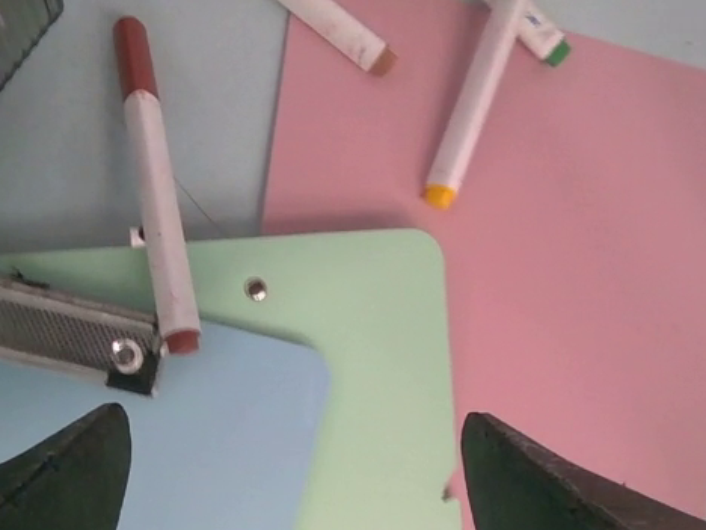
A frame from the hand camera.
If the pink board at (586,230) were pushed to the right in the image, would it end up nearer the photo's centre? Answer in JSON.
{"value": "no"}
Suppose the picture is rotated 270 degrees clockwise. Is the pink board at (586,230) then in the bottom or top half? Answer in JSON.
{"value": "top"}
